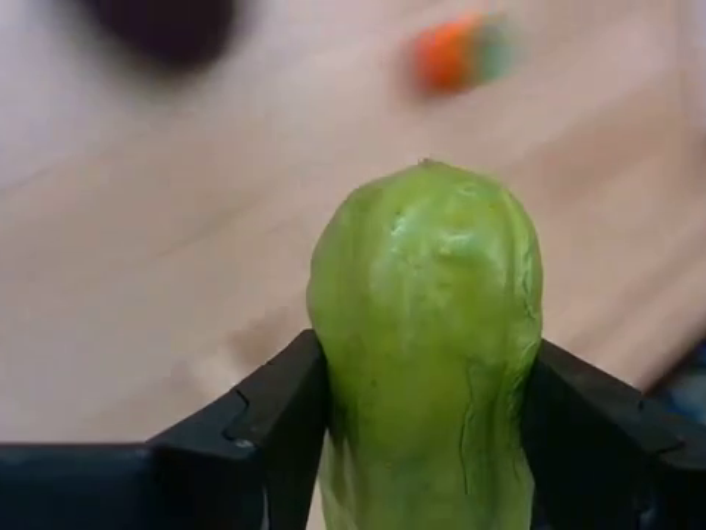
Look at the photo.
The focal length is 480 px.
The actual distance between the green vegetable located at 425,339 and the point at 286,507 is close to 0.036 metres.
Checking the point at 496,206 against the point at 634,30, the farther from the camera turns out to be the point at 634,30.
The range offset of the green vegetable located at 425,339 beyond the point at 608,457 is 0.025 metres.
